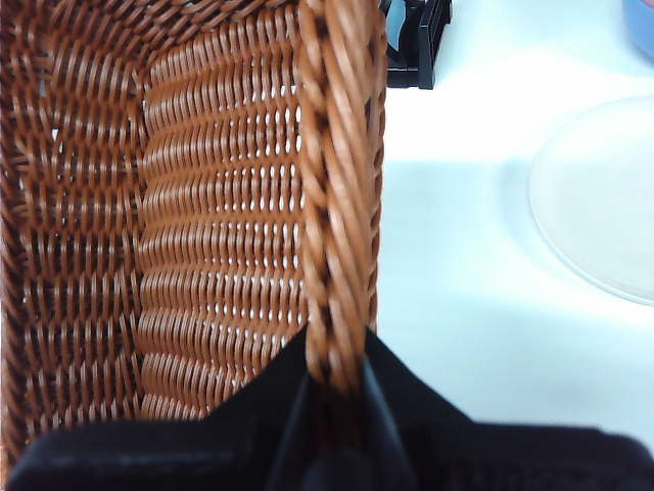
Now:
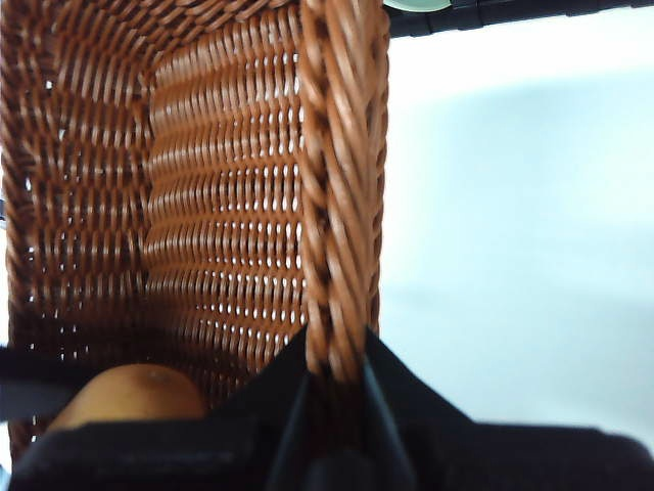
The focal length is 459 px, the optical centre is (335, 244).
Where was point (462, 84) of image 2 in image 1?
hidden
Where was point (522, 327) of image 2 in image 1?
hidden
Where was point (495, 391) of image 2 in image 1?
hidden
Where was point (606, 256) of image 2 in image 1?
hidden
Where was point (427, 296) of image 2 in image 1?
hidden
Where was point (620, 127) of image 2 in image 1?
hidden
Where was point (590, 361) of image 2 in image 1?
hidden
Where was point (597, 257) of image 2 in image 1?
hidden
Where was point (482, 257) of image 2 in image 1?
hidden
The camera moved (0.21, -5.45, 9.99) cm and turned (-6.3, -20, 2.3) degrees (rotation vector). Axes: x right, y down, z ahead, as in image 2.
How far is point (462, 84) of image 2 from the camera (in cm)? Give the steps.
Same point in image 1: hidden, so can't triangulate
Estimated depth ≈ 42.8 cm
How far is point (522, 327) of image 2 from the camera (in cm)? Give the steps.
Same point in image 1: hidden, so can't triangulate
Estimated depth ≈ 31.7 cm
